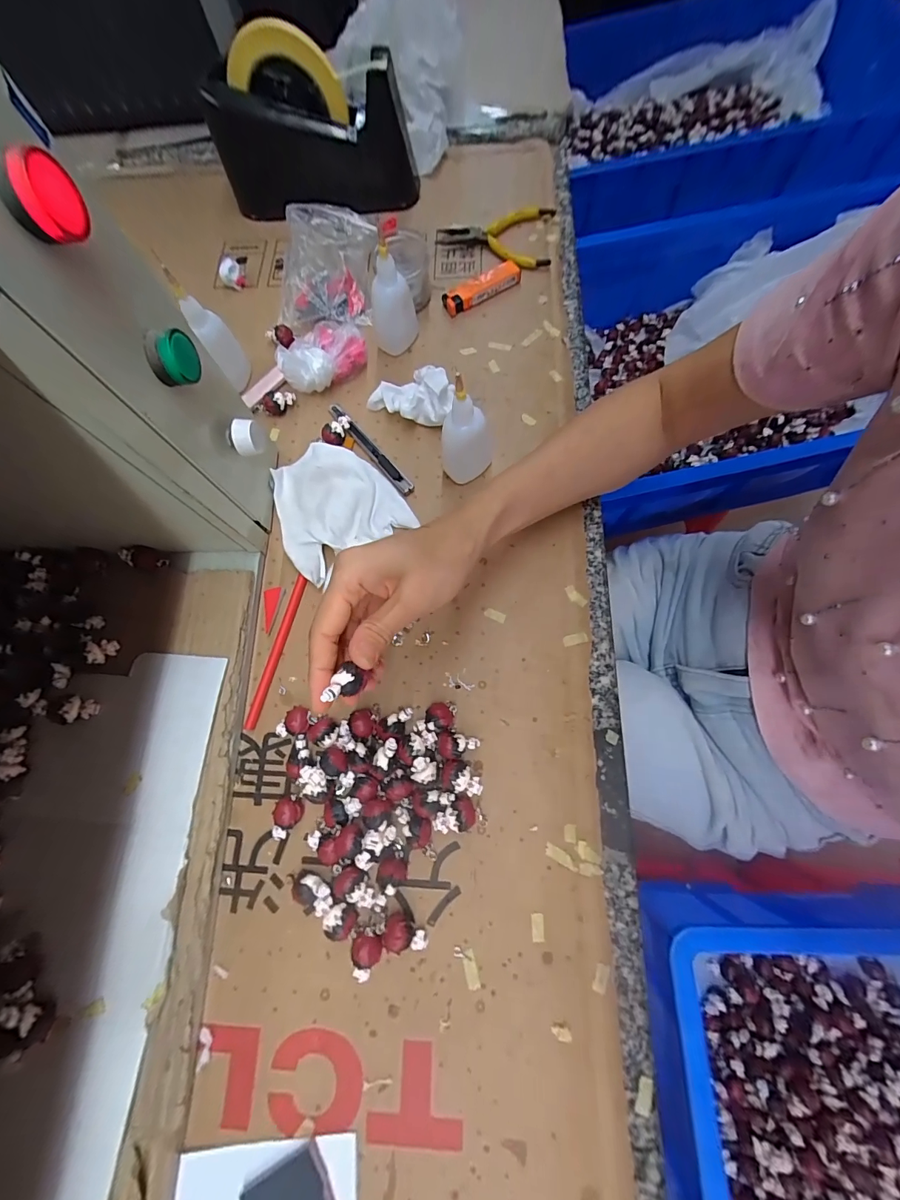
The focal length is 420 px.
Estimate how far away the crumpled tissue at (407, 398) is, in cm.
37.0
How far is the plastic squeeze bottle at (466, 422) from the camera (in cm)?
32.7
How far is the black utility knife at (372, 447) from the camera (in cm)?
37.3
